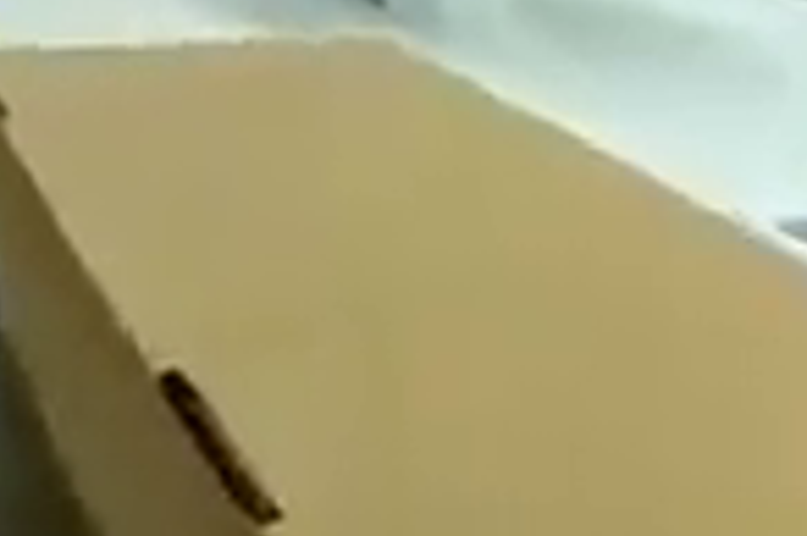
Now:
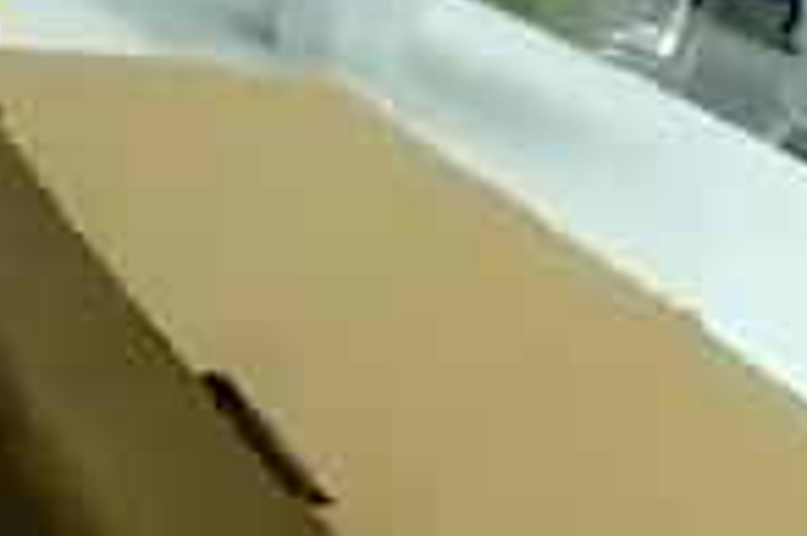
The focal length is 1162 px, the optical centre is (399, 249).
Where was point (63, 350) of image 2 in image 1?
[72, 379]
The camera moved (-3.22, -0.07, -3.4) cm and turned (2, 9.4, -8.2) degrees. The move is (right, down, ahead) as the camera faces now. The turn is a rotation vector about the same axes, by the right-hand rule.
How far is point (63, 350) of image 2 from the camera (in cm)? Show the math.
Same point in image 1: (72, 379)
Lens distortion: too large to triangulate
Estimated depth ≈ 24.6 cm
